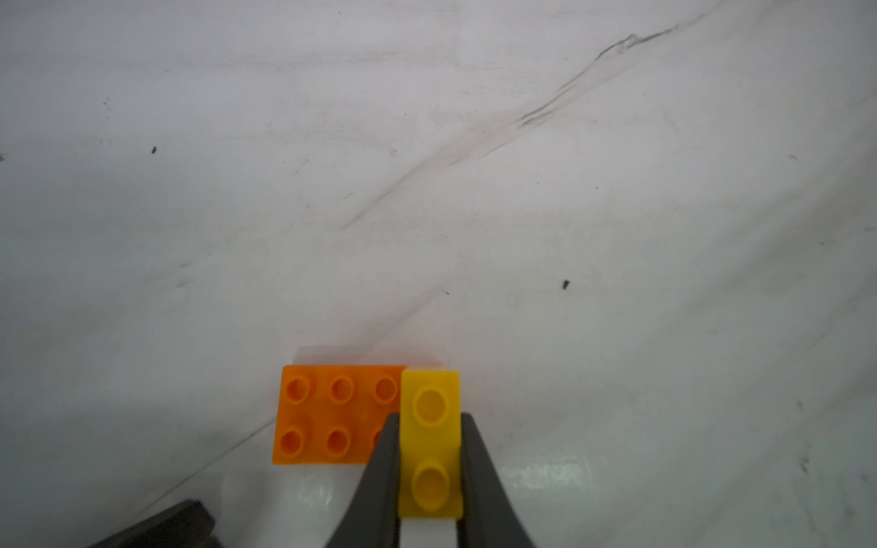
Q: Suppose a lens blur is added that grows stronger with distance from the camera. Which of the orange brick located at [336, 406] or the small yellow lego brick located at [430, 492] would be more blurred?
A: the orange brick
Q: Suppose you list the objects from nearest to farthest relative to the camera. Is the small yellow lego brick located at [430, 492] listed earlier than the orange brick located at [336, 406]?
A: yes
